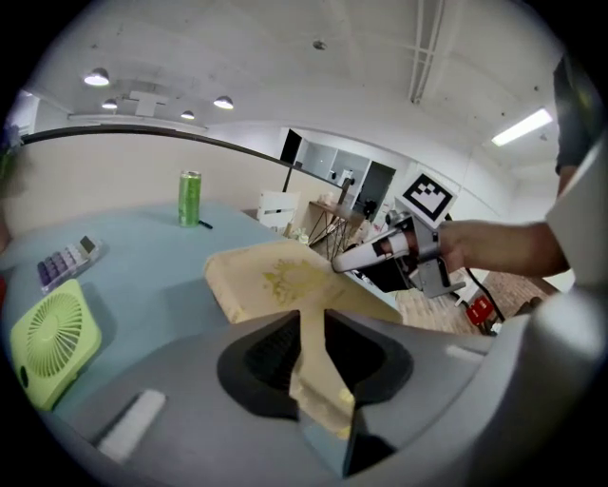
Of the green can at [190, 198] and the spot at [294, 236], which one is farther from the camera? the spot at [294, 236]
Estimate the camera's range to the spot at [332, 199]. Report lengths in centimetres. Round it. approximately 170 cm
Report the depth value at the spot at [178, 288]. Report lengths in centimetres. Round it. approximately 18 cm
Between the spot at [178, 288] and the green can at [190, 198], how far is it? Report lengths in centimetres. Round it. approximately 24 cm
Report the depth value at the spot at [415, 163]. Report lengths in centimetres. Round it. approximately 235 cm
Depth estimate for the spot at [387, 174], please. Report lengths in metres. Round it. approximately 3.96 m
